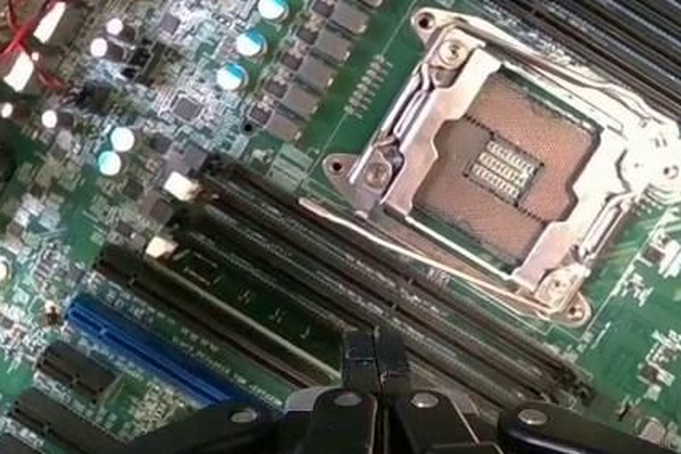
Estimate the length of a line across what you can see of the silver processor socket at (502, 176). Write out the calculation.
True span ≈ 7.7 cm
Opposite edges: (453, 273), (562, 60)
Span in the image = √((562 − 453)² + (273 − 60)²) = 239 px
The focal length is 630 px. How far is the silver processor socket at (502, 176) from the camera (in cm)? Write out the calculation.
Distance = focal length × true span / span in the image = 630 × 7.7 / 239 = 20.3 cm
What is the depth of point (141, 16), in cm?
21.1
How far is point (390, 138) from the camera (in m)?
0.204
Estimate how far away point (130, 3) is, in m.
0.211
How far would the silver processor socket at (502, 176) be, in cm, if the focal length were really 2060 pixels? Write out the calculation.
Distance = focal length × true span / span in the image = 2060 × 7.7 / 239 = 66.4 cm
